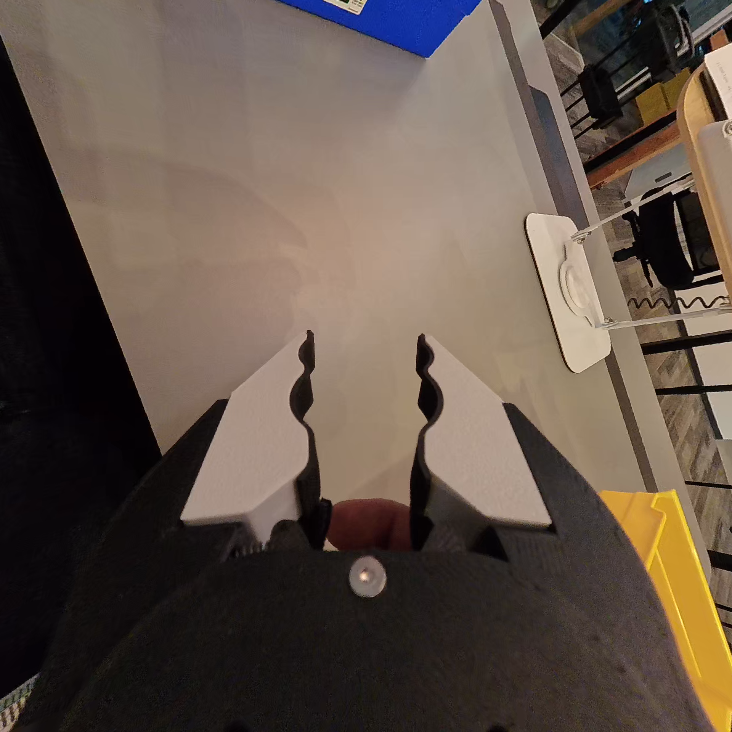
> What distance separates the spot at pixel (368,418) from the camera in millimeters? Format: JSON
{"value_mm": 224}
> What distance separates the spot at pixel (142,238) from the camera in millimeters? Format: JSON
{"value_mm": 165}
> What distance separates the spot at pixel (26,40) from the camera in millimeters? Format: JSON
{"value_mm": 152}
> What distance separates the spot at pixel (236,246) from the camera in millimeters? Format: JSON
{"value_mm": 193}
> What distance separates the spot at pixel (172,306) from the camera in millimeters? Format: JSON
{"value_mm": 168}
